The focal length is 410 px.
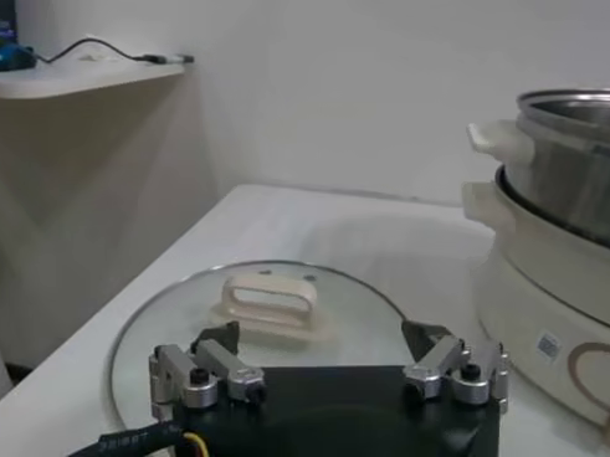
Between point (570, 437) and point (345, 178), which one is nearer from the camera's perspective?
point (570, 437)

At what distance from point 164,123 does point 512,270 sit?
662mm

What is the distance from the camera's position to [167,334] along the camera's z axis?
392mm

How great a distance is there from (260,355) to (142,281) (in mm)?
190

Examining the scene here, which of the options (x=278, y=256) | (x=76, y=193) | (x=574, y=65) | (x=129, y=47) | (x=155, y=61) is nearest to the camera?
(x=278, y=256)

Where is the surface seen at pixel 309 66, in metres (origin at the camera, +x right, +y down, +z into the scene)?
(0.008, -0.266, 0.672)

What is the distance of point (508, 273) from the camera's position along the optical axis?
35.3 centimetres

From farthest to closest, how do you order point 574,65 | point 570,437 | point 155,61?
point 155,61 > point 574,65 > point 570,437

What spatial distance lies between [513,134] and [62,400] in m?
0.42

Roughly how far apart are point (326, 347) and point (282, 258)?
168mm

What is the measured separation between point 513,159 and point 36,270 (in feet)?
3.69

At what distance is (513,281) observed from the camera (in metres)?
0.34

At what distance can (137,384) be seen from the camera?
0.34 metres

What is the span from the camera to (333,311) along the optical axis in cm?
42.7

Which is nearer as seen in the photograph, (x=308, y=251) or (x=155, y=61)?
(x=308, y=251)

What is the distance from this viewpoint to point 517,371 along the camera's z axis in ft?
1.17

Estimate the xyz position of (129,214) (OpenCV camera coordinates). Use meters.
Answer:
(-0.382, -0.031, 0.884)

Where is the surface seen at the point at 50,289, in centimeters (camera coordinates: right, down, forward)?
(-66.7, 16.1, 105.2)

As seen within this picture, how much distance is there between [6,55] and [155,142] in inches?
12.21

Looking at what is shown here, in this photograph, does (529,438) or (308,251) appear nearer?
(529,438)

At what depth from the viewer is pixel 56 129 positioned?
2.754 ft

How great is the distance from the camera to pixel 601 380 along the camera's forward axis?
0.932ft

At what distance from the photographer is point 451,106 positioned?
25.40 inches
